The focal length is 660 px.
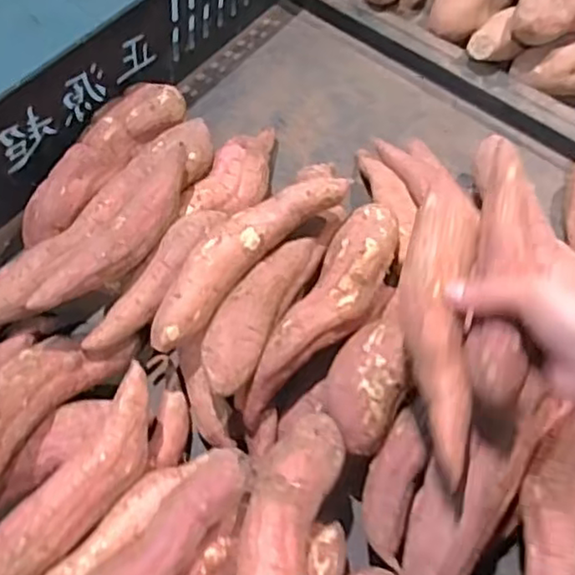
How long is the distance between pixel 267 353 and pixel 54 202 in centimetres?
24.8

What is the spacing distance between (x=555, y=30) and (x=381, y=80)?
0.635 feet

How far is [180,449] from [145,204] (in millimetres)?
204

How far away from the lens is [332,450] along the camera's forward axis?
489mm

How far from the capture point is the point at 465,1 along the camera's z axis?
778 mm

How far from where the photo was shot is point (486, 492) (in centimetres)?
48.1

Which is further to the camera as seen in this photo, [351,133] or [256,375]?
[351,133]

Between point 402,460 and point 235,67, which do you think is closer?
point 402,460

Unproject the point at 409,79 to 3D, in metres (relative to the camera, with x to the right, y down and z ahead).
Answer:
(0.148, -0.252, 0.793)

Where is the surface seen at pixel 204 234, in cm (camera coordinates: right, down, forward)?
(-7.2, -4.6, 55.7)

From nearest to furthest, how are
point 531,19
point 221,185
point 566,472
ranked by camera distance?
point 566,472 → point 221,185 → point 531,19

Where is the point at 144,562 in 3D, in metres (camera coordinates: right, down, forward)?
(-0.094, 0.178, 0.438)

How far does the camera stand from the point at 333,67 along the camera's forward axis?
794 millimetres

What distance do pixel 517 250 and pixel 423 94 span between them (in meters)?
0.39

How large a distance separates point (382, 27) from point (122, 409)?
0.56 m

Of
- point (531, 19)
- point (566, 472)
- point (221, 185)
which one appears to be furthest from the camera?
point (531, 19)

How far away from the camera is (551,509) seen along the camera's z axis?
0.50 meters

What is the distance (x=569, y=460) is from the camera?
0.51m

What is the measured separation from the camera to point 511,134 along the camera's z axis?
30.24 inches

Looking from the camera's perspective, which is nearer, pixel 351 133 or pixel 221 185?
pixel 221 185

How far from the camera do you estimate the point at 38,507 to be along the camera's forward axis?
0.45m

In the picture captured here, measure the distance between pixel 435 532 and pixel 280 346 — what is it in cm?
16.7

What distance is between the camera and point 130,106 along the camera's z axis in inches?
24.78
